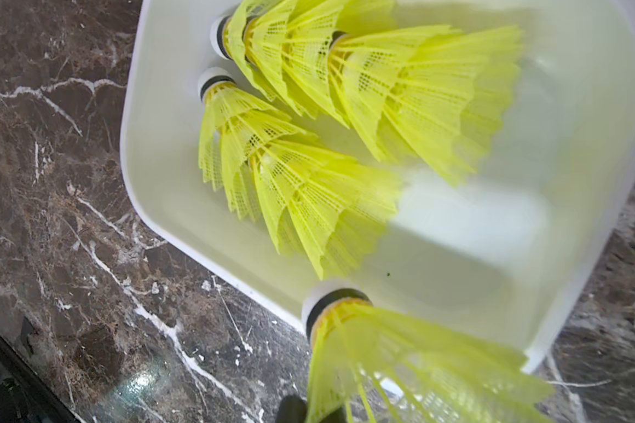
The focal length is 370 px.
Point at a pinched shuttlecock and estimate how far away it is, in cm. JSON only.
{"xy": [422, 82], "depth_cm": 15.2}
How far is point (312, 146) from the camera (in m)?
0.208
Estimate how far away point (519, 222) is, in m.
0.184
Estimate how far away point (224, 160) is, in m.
0.217
